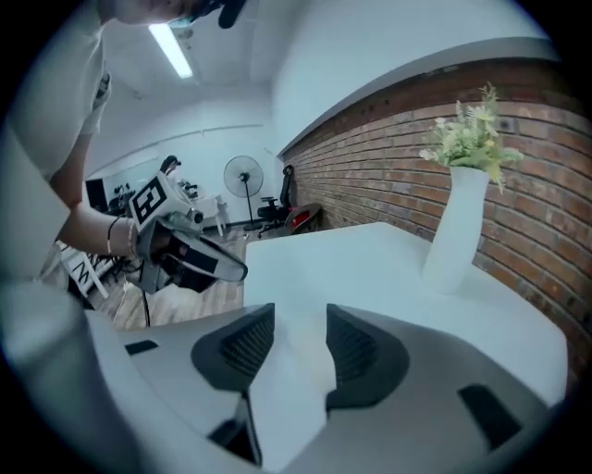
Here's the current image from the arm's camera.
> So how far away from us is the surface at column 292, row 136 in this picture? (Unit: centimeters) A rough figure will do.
150 centimetres.
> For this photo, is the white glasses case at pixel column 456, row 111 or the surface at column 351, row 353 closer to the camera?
Not in frame.
